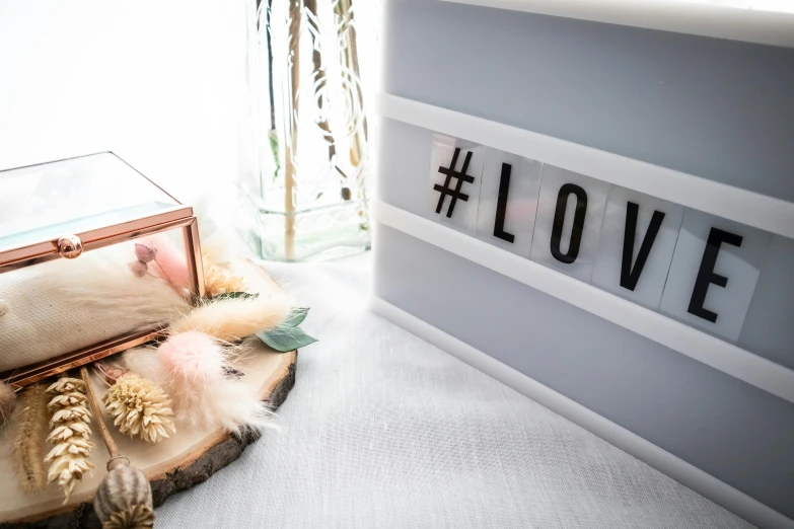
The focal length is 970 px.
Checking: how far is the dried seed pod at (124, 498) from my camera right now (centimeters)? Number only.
43.8

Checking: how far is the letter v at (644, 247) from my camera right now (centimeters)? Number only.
48.9

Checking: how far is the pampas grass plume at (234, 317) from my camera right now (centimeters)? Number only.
55.7

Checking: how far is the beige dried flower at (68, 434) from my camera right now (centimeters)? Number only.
47.3

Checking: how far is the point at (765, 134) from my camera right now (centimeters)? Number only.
44.1

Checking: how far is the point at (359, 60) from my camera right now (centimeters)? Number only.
67.6

